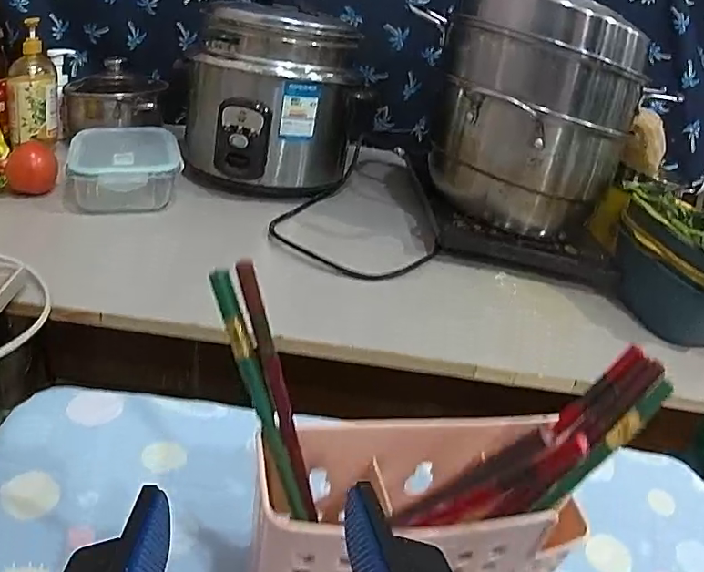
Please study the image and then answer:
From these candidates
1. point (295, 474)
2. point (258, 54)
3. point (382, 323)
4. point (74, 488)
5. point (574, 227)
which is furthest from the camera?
point (574, 227)

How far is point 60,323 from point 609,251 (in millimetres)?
738

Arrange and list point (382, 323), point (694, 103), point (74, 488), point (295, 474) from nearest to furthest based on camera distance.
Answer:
1. point (295, 474)
2. point (74, 488)
3. point (382, 323)
4. point (694, 103)

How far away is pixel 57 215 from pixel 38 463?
375mm

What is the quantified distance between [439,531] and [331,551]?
46 mm

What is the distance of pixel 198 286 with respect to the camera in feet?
1.782

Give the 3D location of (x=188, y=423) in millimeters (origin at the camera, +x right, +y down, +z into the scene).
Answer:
(-132, 111, 429)

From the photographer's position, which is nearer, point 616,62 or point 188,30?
point 616,62

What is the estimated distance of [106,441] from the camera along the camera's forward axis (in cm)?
39.5

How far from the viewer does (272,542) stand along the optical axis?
0.701 ft

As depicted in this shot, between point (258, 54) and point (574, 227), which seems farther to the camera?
point (574, 227)

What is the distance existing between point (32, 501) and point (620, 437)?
372mm

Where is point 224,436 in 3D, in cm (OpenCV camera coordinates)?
(-10.1, 12.0, 42.7)

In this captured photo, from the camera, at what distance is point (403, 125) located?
1.045 metres

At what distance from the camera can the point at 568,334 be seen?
2.032 ft

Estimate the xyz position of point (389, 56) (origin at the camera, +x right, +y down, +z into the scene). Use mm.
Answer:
(78, -411, 952)

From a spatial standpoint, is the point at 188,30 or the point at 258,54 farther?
the point at 188,30

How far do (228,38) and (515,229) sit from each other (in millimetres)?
444

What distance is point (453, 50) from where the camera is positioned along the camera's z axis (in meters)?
0.680

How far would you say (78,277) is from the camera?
0.518 metres

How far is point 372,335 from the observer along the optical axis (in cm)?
53.0

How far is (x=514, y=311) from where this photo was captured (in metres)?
0.635

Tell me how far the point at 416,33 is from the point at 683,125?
52.3 cm
